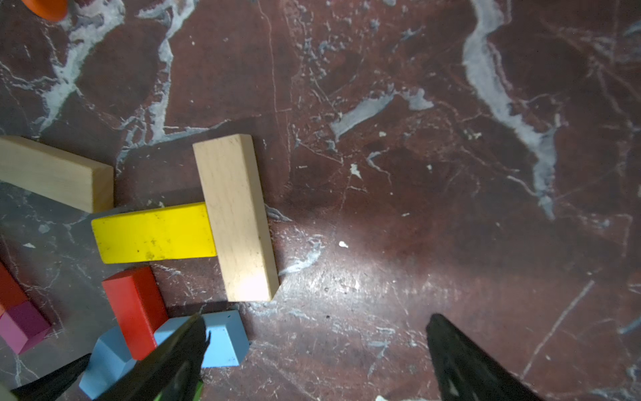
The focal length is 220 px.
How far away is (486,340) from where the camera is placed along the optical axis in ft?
0.405

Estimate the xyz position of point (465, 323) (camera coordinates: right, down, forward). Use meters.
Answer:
(0.083, 0.065, 0.124)

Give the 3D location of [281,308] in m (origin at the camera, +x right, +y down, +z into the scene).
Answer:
(-0.022, 0.069, 0.149)

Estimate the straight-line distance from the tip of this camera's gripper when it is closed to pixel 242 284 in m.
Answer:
0.059

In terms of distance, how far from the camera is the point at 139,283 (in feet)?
0.512

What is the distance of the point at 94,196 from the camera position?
0.149 metres

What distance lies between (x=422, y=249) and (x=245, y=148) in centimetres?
10.8

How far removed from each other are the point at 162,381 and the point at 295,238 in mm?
81

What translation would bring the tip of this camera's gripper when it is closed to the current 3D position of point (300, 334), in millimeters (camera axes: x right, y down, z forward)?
(-10, 34, 54)

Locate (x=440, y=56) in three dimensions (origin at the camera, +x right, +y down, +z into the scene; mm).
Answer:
(58, -60, 104)

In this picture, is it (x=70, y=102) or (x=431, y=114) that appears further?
(x=70, y=102)

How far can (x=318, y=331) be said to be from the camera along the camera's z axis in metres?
0.146

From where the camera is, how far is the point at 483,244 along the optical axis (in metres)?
0.115

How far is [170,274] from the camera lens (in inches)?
6.44

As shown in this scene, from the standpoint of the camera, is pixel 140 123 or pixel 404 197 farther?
pixel 140 123

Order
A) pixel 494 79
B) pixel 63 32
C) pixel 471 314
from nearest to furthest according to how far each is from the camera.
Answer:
pixel 494 79 < pixel 471 314 < pixel 63 32

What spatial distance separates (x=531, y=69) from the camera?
0.320 feet

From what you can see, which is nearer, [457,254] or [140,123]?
[457,254]

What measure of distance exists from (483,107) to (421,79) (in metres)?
0.031

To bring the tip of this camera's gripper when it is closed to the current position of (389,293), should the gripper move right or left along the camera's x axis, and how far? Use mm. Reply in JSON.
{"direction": "right", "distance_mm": 43}

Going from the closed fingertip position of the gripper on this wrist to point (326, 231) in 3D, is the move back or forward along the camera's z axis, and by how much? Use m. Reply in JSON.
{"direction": "forward", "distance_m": 0.037}

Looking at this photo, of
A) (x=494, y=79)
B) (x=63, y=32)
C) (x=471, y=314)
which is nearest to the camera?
(x=494, y=79)

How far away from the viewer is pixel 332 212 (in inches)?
5.08

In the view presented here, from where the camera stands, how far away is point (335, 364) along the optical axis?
0.484 feet

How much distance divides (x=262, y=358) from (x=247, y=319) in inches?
1.16

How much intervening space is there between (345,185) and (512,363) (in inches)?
5.08

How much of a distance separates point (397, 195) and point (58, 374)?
0.855 feet
